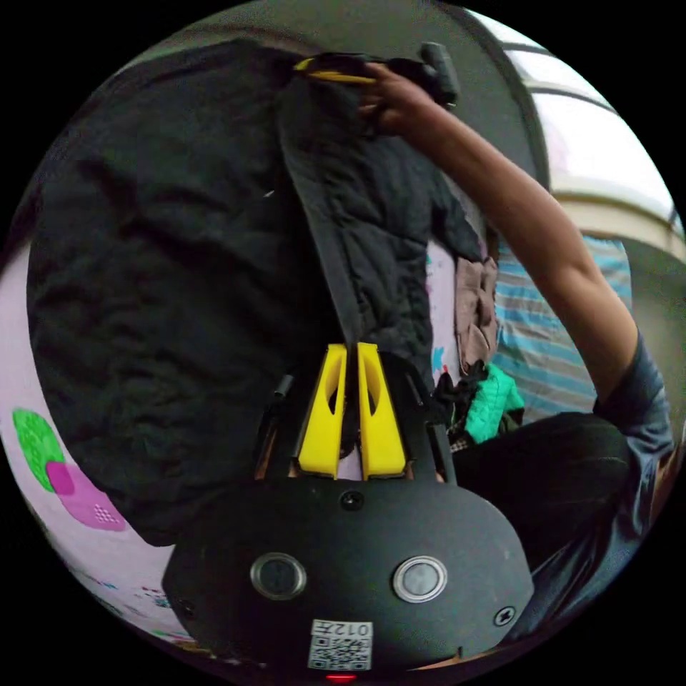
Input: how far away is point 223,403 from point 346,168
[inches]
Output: 10.5 inches
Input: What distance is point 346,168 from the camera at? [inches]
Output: 6.7 inches
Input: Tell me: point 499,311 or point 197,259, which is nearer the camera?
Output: point 197,259
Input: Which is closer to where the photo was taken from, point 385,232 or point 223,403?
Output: point 223,403
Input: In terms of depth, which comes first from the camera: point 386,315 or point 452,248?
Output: point 386,315
